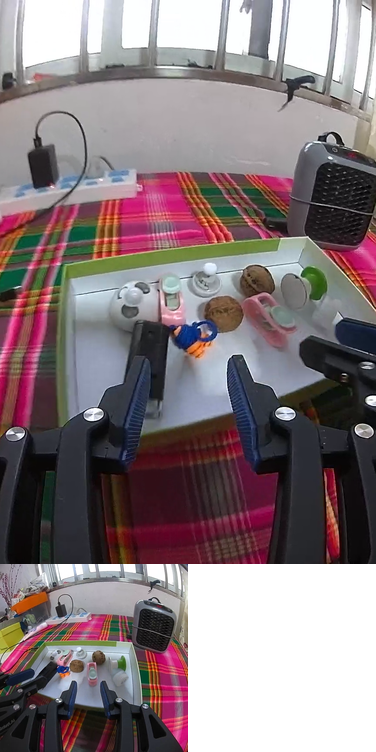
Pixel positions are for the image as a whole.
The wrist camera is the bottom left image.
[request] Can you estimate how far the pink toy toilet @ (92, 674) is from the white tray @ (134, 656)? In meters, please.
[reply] 0.091
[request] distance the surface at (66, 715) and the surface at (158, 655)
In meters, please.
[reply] 0.259
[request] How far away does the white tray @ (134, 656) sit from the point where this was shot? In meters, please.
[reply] 0.165
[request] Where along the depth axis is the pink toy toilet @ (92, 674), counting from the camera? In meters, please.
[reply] 0.157
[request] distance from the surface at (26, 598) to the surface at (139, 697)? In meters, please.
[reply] 0.648
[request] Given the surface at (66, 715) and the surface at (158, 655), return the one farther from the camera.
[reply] surface at (158, 655)
